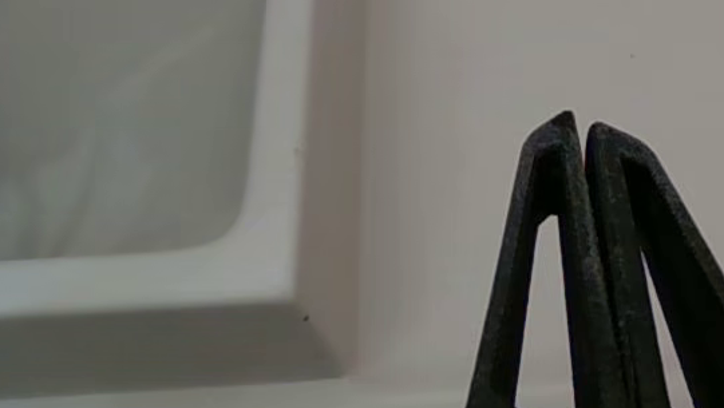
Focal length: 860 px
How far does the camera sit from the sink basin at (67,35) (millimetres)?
about 396mm
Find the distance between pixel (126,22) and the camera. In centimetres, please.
about 39cm
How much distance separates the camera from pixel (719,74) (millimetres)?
about 278mm
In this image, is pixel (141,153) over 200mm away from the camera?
yes
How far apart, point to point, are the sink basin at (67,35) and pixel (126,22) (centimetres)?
about 3cm
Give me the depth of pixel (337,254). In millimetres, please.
about 252mm
